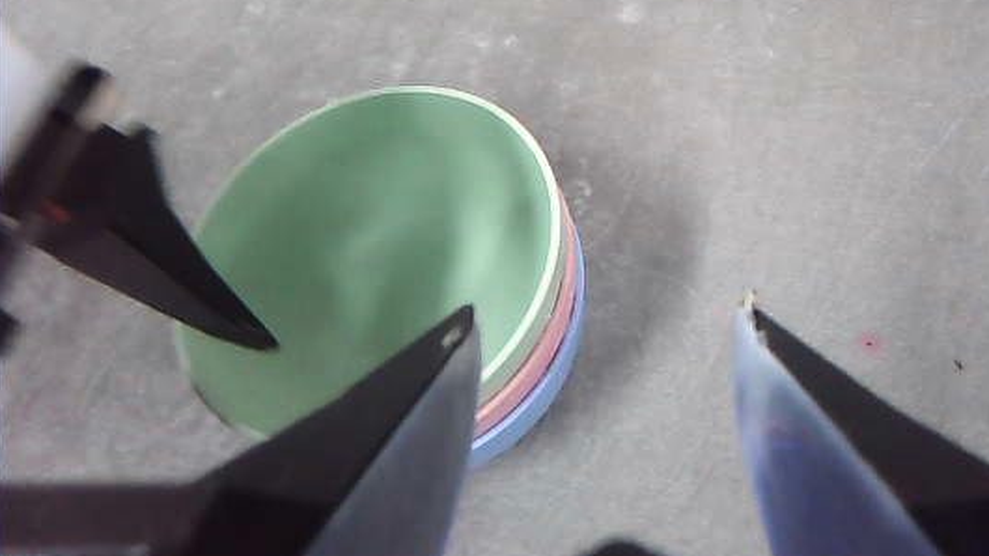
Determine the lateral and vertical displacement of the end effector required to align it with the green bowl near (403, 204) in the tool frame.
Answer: left: 0.090m and down: 0.079m
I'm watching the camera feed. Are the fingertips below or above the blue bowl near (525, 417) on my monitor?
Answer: above
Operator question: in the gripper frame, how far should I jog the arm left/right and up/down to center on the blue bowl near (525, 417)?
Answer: left: 0.031m and down: 0.131m
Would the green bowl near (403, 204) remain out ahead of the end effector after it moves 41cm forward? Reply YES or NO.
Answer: NO
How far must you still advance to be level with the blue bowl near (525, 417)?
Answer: approximately 0.145m
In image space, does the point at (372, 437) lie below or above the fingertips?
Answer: below
